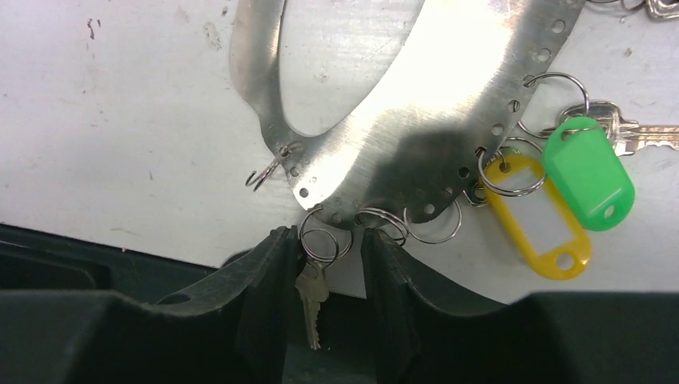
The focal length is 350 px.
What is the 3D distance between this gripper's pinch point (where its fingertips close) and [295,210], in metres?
0.020

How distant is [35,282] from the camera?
0.195 m

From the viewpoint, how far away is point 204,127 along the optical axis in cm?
15.8

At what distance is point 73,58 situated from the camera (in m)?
0.165

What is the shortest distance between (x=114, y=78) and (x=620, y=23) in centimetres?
20.7

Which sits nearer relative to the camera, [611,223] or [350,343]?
[611,223]

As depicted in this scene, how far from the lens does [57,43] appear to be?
16.5cm

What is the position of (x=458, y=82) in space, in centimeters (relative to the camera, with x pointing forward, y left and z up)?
(12.7, -4.4, 4.0)

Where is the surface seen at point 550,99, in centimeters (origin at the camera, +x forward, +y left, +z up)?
(12.5, -7.7, 3.3)

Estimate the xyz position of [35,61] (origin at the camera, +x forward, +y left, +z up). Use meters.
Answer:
(0.170, 0.149, 0.065)

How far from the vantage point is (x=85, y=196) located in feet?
0.595

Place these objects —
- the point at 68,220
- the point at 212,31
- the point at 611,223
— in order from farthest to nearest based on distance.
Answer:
the point at 68,220 → the point at 212,31 → the point at 611,223

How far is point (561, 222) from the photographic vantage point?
13.3cm

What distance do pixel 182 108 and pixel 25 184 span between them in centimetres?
11.1

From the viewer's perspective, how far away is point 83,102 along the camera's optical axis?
0.555 feet

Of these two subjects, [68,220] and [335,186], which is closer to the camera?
[335,186]

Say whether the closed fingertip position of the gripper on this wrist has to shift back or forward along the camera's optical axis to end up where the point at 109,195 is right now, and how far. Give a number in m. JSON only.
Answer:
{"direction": "forward", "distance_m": 0.028}

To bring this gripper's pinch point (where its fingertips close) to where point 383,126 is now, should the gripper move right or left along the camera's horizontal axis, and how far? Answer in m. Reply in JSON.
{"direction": "right", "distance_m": 0.021}

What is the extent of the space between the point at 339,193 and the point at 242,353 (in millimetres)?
90

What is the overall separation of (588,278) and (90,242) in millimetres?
242

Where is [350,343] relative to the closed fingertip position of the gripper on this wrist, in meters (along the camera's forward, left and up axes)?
(0.015, -0.009, -0.054)

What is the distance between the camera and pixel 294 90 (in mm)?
145

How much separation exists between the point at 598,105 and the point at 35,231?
11.08 inches

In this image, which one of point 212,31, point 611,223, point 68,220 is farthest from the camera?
point 68,220

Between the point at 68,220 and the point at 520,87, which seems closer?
the point at 520,87

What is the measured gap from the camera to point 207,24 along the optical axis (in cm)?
14.7

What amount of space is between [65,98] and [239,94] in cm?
9.5
